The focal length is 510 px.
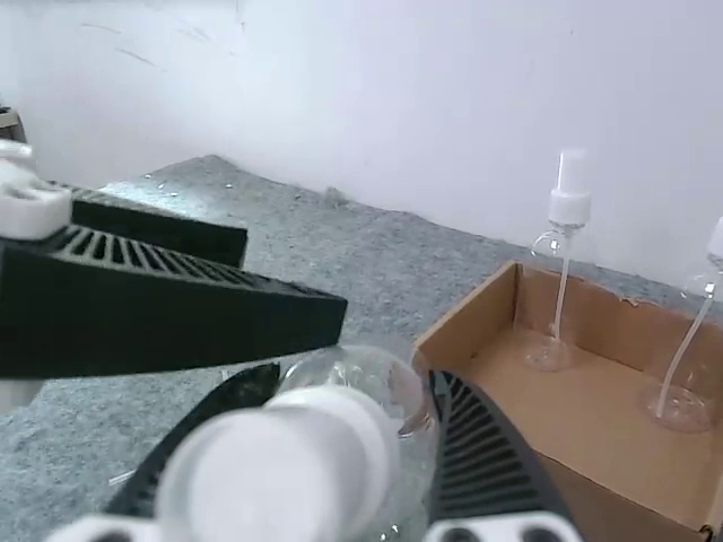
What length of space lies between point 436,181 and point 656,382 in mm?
284

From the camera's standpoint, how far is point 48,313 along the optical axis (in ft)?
0.274

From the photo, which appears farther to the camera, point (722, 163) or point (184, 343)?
point (722, 163)

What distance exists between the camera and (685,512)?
0.245 metres

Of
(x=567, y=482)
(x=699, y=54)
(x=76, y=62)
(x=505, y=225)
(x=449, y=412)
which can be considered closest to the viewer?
(x=449, y=412)

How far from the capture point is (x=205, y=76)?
2.135ft

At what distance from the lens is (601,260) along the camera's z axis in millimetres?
451

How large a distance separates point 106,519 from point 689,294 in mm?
447

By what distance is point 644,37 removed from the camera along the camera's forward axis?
36.4 cm

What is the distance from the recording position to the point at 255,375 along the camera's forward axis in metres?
0.119

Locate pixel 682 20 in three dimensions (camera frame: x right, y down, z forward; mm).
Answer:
(222, -168, 347)

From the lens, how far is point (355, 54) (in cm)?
50.9

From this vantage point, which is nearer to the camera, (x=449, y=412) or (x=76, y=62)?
(x=449, y=412)

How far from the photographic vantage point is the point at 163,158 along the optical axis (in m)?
0.783

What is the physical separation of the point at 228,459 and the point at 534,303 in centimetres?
30.2

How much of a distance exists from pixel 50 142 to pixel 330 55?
0.714 metres

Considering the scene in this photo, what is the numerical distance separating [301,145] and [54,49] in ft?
1.660

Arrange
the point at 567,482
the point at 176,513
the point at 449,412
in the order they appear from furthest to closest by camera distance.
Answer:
the point at 567,482
the point at 449,412
the point at 176,513

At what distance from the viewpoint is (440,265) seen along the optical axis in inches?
17.86

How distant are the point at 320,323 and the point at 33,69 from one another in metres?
1.010

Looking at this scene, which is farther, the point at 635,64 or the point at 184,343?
the point at 635,64

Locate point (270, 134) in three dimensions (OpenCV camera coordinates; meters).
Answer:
(-0.107, -0.165, 0.635)

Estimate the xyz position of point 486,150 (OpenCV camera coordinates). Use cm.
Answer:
(12.0, -10.9, 47.3)
